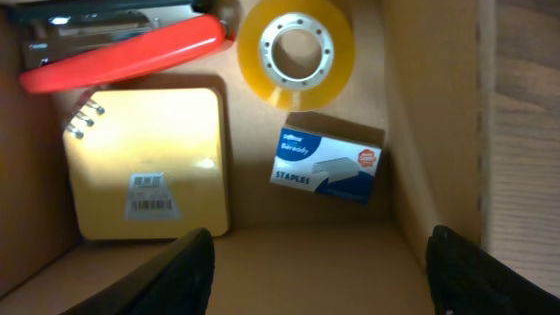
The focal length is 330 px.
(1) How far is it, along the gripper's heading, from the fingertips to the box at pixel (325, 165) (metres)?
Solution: 0.073 m
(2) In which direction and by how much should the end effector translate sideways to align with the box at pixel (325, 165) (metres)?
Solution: right: 0.004 m
